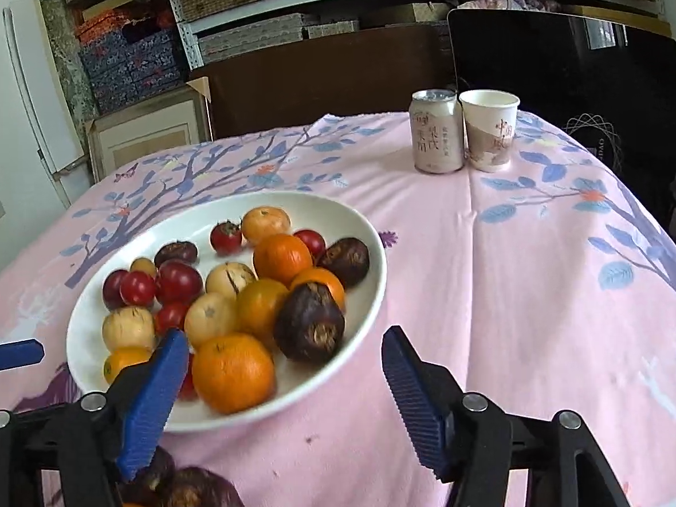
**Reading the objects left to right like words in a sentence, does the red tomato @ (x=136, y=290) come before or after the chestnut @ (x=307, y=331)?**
Before

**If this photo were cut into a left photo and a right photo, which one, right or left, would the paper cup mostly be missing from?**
Left

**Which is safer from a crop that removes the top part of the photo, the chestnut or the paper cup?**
The chestnut

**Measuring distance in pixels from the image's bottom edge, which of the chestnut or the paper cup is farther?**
The paper cup

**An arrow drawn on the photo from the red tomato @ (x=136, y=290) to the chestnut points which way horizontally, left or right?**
Right

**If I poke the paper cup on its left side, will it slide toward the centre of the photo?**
No

